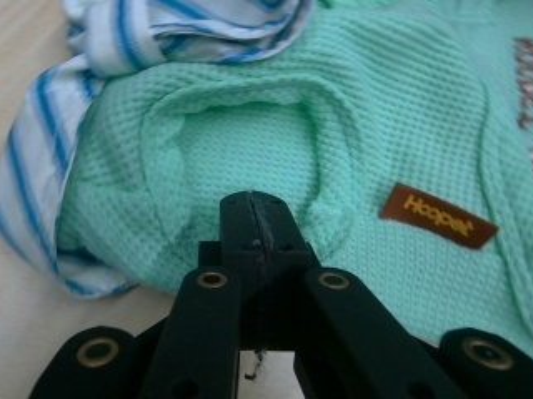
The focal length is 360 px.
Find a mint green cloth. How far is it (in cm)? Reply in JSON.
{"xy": [393, 108], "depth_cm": 15.2}
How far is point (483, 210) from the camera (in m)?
0.146
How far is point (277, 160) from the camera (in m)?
0.142
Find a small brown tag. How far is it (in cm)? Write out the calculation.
Pixel: (413, 206)
Endpoints: (388, 199), (492, 235)
Span in the image = √((492 − 388)² + (235 − 199)²) = 110 px
True span ≈ 4.4 cm
Depth = focal length × true span ÷ span in the image = 360 × 4.4 ÷ 110 = 14.4 cm
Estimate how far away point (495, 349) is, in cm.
5.6
